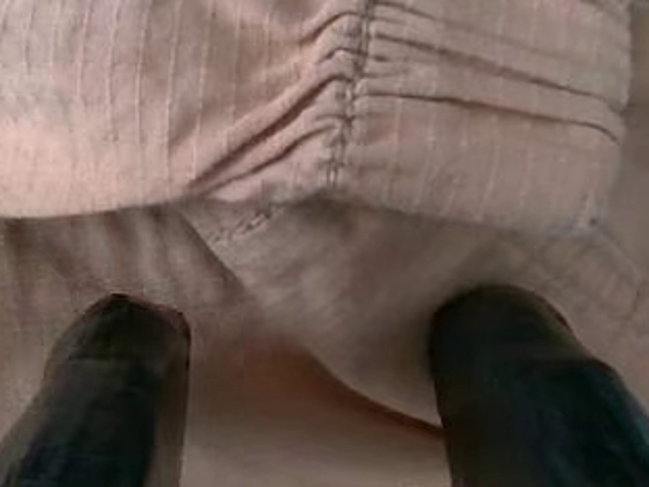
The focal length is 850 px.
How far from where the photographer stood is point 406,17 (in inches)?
3.03

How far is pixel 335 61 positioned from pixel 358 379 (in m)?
0.047

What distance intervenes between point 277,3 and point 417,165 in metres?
0.019

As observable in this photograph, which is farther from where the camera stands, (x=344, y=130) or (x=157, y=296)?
(x=157, y=296)

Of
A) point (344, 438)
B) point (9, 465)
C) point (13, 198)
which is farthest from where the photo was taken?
point (344, 438)

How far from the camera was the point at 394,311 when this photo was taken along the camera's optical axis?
100mm

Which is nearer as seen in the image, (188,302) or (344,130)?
(344,130)

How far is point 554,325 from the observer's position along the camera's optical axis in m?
0.086

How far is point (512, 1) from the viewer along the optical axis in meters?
0.080

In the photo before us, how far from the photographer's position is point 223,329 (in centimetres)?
10.2

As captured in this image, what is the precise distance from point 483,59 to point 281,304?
0.036 metres

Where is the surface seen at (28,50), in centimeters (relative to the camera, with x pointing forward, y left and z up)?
(7.7, 2.8, 1.8)

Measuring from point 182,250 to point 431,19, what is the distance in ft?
0.125

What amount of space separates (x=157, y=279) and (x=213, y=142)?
0.027 metres

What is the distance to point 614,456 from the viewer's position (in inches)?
2.63

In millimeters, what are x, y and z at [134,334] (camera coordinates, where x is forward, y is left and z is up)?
(78, 18, -9)

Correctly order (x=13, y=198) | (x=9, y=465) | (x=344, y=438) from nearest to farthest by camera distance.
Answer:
(x=9, y=465) < (x=13, y=198) < (x=344, y=438)

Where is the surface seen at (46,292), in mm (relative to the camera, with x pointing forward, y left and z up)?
(99, 34, -6)

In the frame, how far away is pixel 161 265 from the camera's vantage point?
0.319 feet

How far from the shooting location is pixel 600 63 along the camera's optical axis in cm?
8.0

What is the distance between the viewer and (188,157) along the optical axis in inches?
3.08

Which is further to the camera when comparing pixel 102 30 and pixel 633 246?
pixel 633 246

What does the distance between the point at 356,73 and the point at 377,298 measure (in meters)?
0.031
